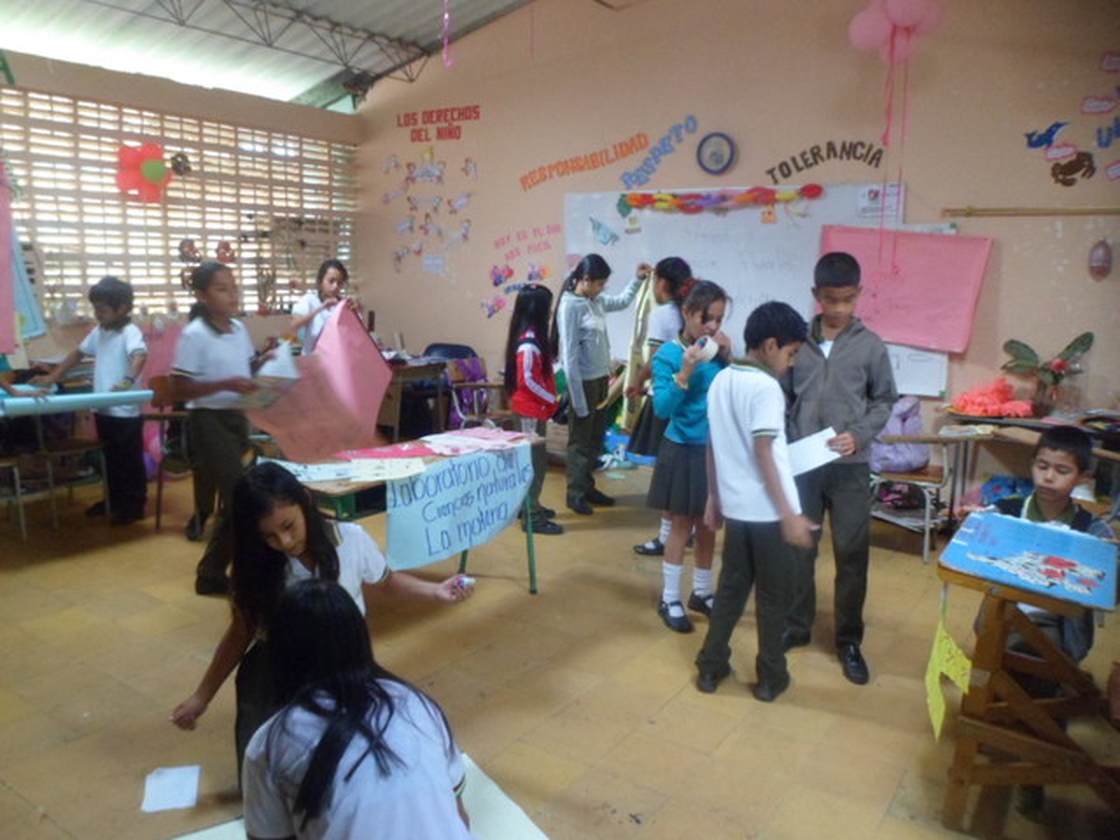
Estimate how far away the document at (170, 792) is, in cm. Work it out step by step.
Edge pixels: (143, 789), (199, 789)
True span: about 15.6 cm
Apparent span = 199 - 143 = 56 px
Focal length: about 840 px
Distance from the camera = focal length * true span / apparent span = 840 * 15.6 / 56 = 234.0 cm
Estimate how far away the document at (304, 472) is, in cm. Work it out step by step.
Edge pixels: (255, 463), (351, 468)
True span: about 34.6 cm
Apparent span = sqrt((351 - 255)^2 + (468 - 463)^2) = 96 px
Distance from the camera = focal length * true span / apparent span = 840 * 34.6 / 96 = 302.8 cm
